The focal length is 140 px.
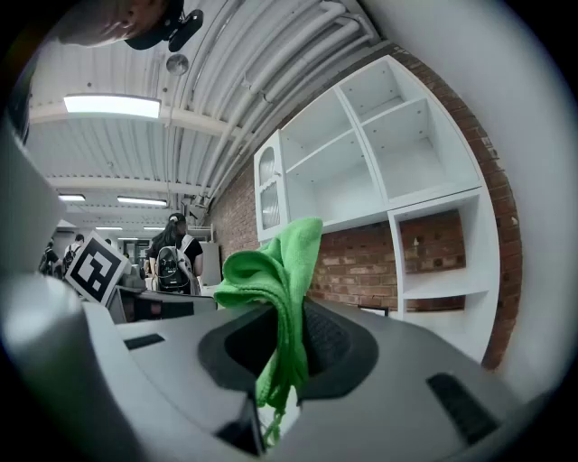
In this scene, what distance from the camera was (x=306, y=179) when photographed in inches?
30.27

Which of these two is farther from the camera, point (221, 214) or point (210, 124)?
point (221, 214)

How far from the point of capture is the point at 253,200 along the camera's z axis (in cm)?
164.8

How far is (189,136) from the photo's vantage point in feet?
5.199

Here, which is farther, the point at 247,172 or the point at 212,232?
the point at 212,232

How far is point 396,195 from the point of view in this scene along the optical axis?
1.695ft

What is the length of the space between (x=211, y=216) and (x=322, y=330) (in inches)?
161.79

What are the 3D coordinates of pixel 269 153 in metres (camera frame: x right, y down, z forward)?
(-0.141, -0.490, 0.803)

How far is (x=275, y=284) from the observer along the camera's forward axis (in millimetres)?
98

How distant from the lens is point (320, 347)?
74mm

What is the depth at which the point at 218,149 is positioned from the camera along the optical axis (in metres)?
1.554

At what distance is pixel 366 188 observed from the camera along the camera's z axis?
61.9cm

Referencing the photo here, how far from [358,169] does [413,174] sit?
26.9 centimetres

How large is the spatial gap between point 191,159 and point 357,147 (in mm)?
2855

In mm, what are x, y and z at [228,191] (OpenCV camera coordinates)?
(-1245, -753, 2479)

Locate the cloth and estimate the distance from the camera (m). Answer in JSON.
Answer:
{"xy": [275, 270], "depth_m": 0.104}

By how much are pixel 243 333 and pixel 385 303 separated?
0.800 meters

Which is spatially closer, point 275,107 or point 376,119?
point 376,119
